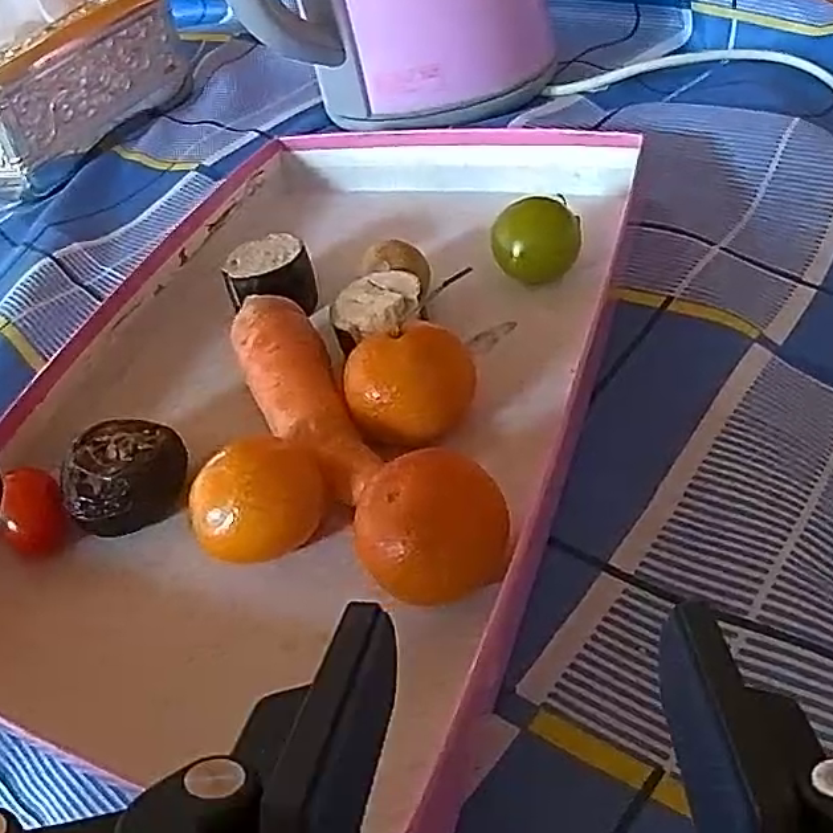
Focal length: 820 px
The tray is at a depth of 201mm.
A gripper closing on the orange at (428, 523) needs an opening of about 38mm.
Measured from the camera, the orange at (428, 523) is 190mm away.
